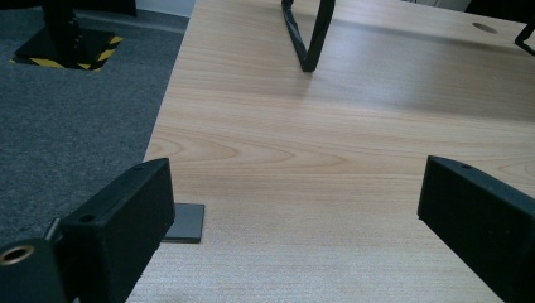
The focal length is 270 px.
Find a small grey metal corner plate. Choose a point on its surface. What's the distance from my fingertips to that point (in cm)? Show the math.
Where the fingertips would meet: pixel (290, 169), depth ≈ 11.4 cm
Small grey metal corner plate: pixel (186, 222), depth ≈ 16.2 cm
Ahead = object depth − fingertip depth = 16.2 − 11.4 = 4.8 cm
Right of the fingertips ≈ -5.8 cm
Down from the fingertips ≈ 3.5 cm
Straight-line distance = √(ahead² + right² + down²) = √(4.8² + (-5.8)² + 3.5²) = 8.3 cm
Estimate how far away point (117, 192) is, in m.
0.069
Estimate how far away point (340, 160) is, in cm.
22.7
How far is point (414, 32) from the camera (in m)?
0.505
